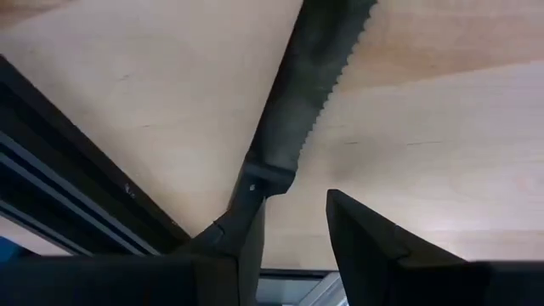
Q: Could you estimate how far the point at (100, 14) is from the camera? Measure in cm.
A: Around 7.7 centimeters.
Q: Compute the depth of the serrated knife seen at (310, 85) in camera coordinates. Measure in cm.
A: Around 8.0 centimeters.
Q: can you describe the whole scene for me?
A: a dark grey serrated blade with a black handle sits over a pale wooden surface, pointing up toward the top of the photo. black gripper fingers come in from the bottom edge. a long black object with ridges runs along the left side.
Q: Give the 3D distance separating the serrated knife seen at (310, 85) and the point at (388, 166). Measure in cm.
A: Around 4.9 centimeters.
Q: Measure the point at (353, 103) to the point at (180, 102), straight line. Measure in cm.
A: Around 5.8 centimeters.
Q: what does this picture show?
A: it's a close-up of a serrated knife with a black handle near a gripper's black fingers, over a light wood surface.
